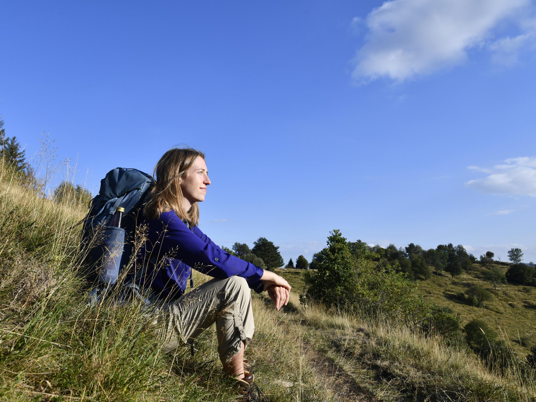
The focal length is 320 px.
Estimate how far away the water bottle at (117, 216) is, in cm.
221.9
